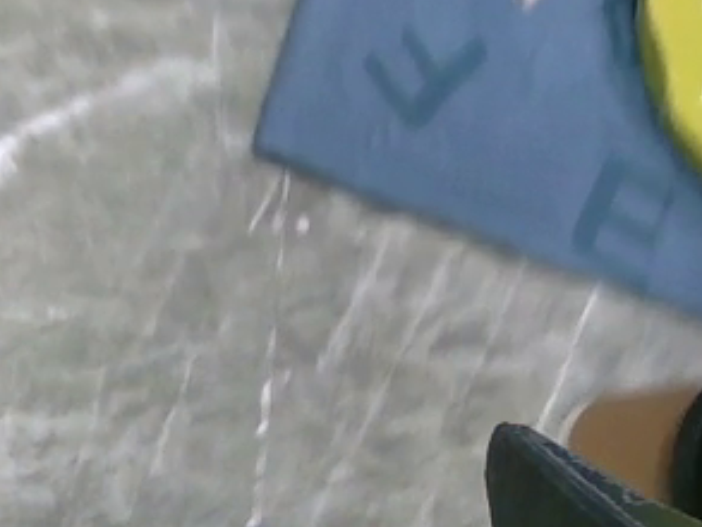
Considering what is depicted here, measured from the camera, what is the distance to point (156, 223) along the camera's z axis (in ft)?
1.181

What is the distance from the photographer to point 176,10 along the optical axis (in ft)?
1.223

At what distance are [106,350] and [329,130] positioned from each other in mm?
124

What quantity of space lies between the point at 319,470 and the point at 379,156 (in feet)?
0.428

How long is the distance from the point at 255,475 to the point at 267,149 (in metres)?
0.129

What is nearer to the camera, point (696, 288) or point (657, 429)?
point (657, 429)

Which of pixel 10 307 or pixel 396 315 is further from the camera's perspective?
pixel 396 315

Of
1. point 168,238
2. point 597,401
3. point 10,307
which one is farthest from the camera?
point 597,401

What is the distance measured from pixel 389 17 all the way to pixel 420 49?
19mm

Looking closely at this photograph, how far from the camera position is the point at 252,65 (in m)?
0.384

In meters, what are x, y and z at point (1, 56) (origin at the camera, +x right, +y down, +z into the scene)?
(-0.130, -0.077, 0.342)

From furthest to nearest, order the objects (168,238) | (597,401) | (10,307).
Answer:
(597,401)
(168,238)
(10,307)

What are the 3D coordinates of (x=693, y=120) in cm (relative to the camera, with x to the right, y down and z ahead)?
(15.9, -6.6, 46.2)

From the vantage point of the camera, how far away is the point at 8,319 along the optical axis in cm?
33.3

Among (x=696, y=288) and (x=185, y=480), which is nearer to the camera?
(x=185, y=480)

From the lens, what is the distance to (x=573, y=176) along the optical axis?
439mm

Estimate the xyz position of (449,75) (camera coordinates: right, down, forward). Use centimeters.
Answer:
(4.1, -8.0, 41.2)

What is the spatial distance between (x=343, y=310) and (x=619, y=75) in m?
0.178

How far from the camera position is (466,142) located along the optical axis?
413mm

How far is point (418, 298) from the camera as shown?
0.405 metres

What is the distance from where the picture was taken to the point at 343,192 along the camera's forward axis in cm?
39.5

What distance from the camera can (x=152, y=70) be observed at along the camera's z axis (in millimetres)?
366

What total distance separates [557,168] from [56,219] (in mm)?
222
